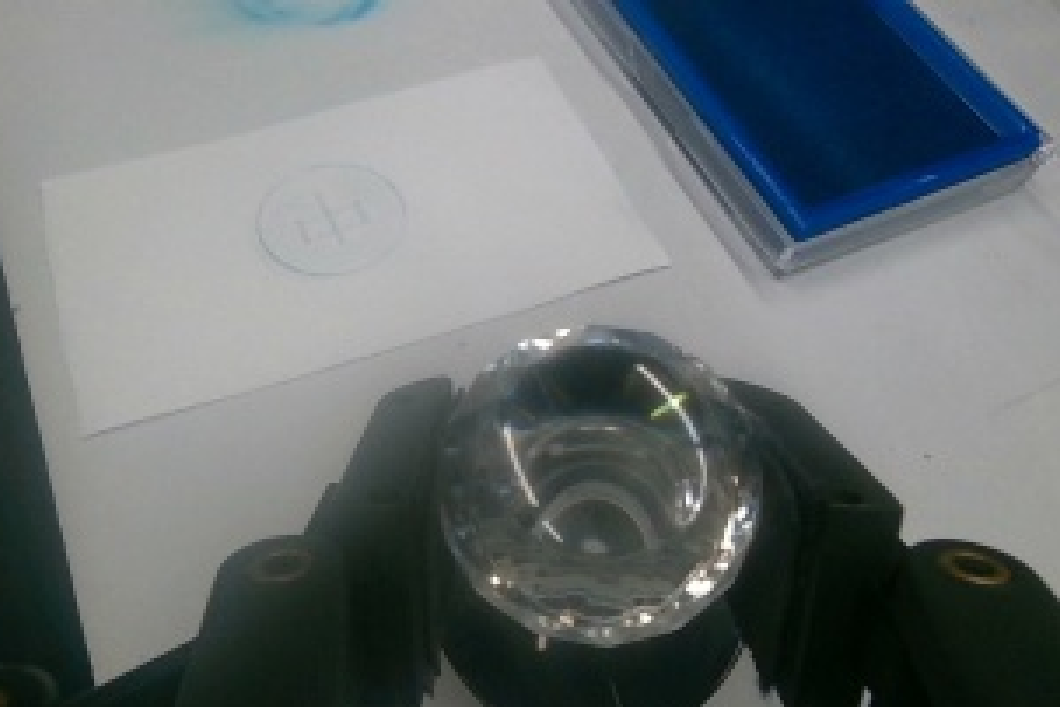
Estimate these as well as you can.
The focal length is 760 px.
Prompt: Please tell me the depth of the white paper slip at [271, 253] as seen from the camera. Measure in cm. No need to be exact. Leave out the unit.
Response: 20

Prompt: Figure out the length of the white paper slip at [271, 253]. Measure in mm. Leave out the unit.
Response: 148

